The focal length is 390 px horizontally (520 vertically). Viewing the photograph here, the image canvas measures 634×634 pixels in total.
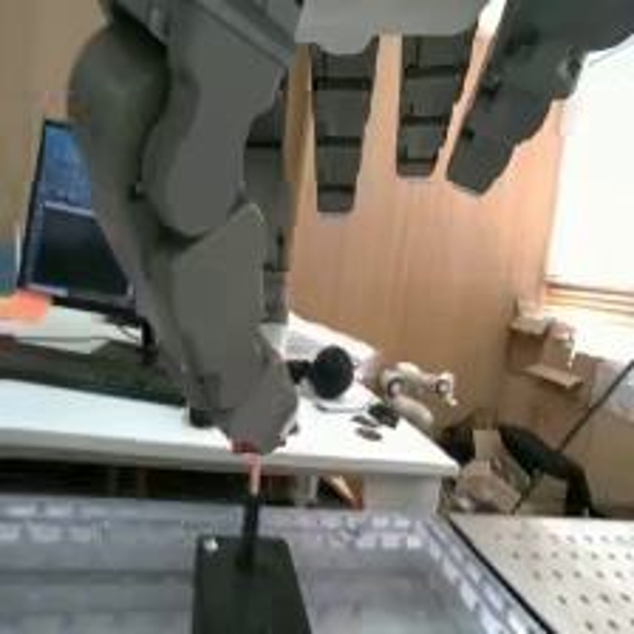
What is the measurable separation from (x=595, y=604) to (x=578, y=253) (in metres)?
3.339

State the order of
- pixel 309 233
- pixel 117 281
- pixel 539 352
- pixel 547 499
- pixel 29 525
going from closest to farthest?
pixel 29 525 → pixel 117 281 → pixel 547 499 → pixel 309 233 → pixel 539 352

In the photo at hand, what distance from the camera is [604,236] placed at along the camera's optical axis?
9.511 feet

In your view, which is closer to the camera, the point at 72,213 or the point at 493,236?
the point at 72,213

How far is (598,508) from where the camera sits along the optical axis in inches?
91.40

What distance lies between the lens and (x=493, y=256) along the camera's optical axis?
3.114 meters

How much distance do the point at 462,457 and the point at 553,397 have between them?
0.716 meters

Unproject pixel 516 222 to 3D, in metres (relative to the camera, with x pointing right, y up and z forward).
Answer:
(1.598, 0.579, 3.158)

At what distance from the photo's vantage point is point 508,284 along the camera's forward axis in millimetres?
3174

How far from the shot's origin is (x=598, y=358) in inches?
103.42

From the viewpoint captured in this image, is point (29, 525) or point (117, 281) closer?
point (29, 525)

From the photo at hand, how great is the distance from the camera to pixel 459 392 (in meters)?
3.118

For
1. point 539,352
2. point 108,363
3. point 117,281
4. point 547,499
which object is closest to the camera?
point 108,363

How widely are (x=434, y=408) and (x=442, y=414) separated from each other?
0.291 feet

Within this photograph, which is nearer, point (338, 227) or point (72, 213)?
point (72, 213)

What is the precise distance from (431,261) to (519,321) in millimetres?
851

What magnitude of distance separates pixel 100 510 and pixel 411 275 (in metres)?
2.746

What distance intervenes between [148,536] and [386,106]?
2711 millimetres

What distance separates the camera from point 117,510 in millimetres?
309

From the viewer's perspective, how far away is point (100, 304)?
0.911 meters

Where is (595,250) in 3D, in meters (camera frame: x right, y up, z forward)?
(2.100, 0.378, 2.941)

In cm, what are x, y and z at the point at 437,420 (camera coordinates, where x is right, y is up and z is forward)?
(91.3, -61.9, 304.8)

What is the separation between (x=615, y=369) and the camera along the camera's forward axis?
2.436 meters
